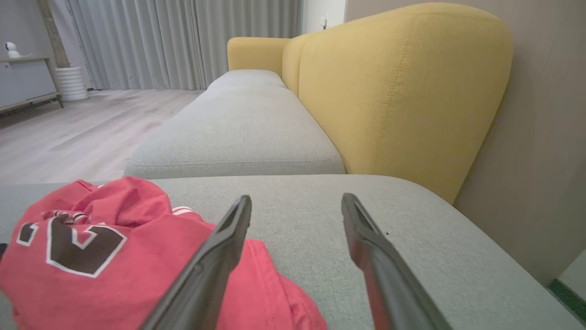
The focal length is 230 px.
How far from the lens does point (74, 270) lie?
13.9 cm

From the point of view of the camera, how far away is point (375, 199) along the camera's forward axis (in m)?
0.35

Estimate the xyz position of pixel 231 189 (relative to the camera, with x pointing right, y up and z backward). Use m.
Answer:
(-0.097, -0.009, -0.356)

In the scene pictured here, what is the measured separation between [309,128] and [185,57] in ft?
10.66

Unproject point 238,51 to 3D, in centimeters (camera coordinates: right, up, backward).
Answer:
(-59.2, 142.7, -241.1)

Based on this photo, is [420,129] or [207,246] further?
[420,129]

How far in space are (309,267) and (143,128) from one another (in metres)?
1.97

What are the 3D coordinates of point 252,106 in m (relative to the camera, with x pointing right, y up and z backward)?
(-0.155, 0.294, -0.857)

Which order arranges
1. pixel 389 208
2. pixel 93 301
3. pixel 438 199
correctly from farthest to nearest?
pixel 438 199
pixel 389 208
pixel 93 301

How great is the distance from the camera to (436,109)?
476mm

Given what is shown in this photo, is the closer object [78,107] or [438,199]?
[438,199]

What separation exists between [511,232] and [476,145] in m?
0.22

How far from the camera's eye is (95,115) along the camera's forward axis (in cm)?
202.1

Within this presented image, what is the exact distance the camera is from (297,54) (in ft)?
4.89

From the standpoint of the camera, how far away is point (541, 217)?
1.441 ft

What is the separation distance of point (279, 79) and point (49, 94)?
7.553 feet

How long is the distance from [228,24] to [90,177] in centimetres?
283.9

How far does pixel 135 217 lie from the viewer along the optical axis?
0.632 ft

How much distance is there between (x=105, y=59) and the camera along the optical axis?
298.7cm

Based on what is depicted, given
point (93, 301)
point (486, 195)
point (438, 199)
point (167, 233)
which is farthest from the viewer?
point (486, 195)

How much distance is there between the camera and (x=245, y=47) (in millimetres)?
2398

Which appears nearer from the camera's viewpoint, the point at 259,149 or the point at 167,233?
the point at 167,233

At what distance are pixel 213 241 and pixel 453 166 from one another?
65.0 cm
